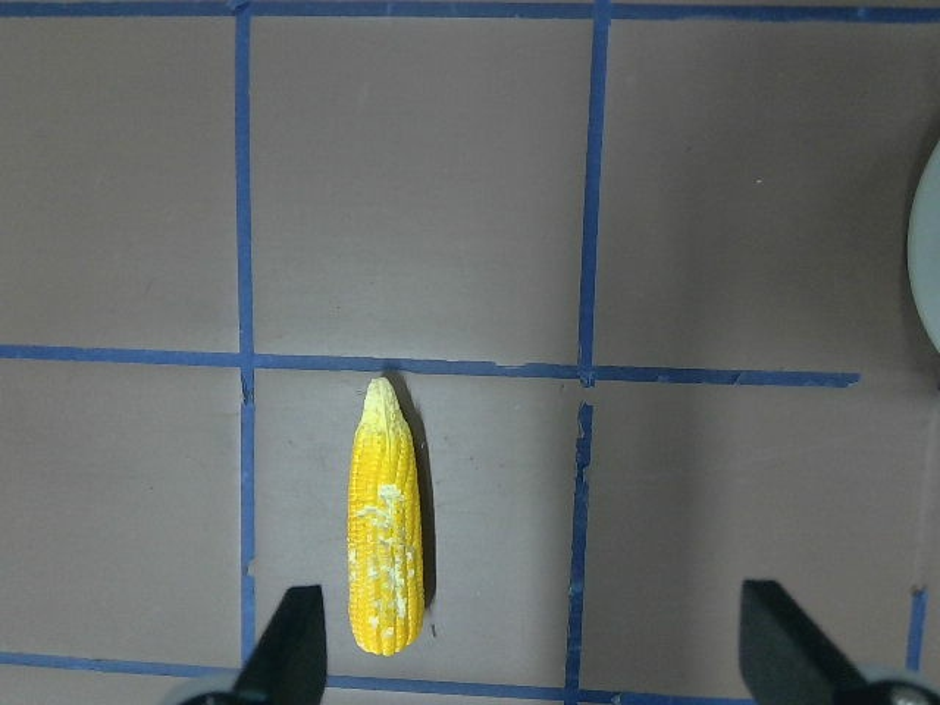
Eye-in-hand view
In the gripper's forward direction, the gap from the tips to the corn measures 288 mm.
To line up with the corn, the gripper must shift left.
